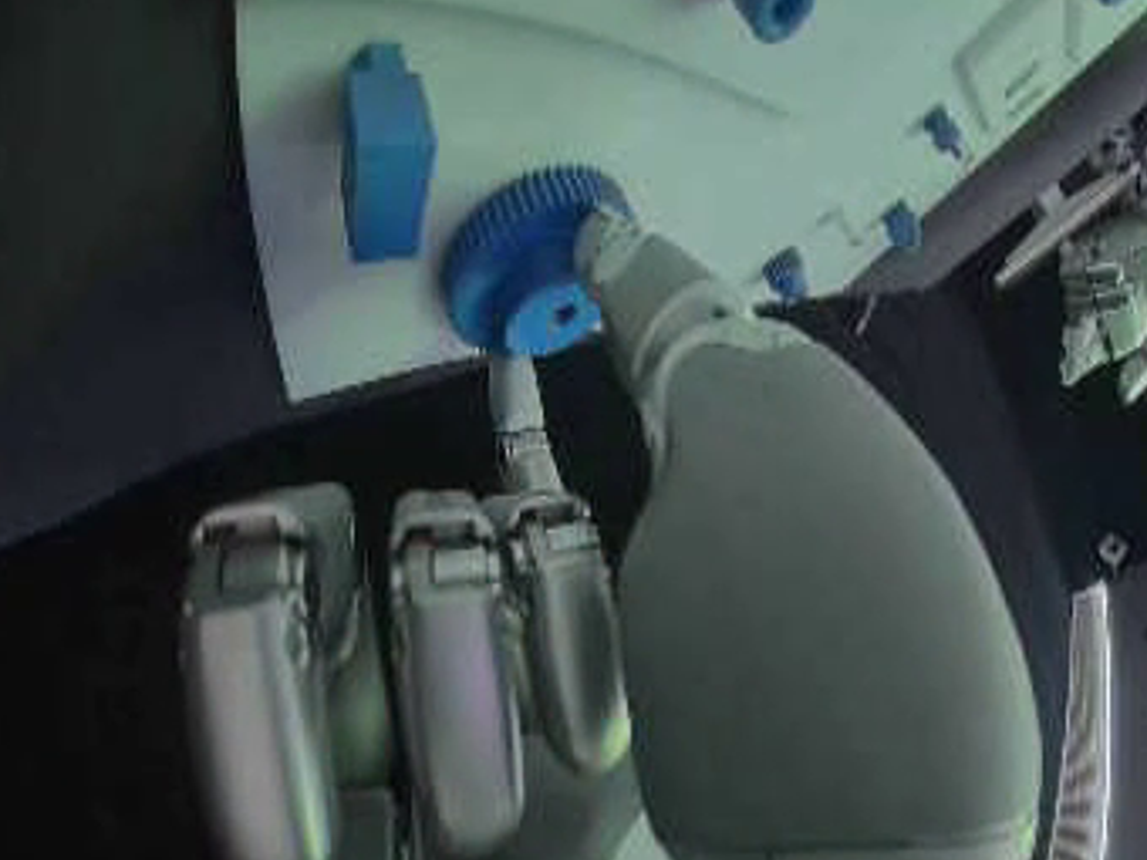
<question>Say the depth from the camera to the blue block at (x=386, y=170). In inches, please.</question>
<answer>~2.2 inches</answer>
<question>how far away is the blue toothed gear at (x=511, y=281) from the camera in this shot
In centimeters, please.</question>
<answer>~11.8 centimeters</answer>
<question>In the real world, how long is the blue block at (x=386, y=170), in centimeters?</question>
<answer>~3.0 centimeters</answer>
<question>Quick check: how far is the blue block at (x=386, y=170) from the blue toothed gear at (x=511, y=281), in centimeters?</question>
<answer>~6.3 centimeters</answer>
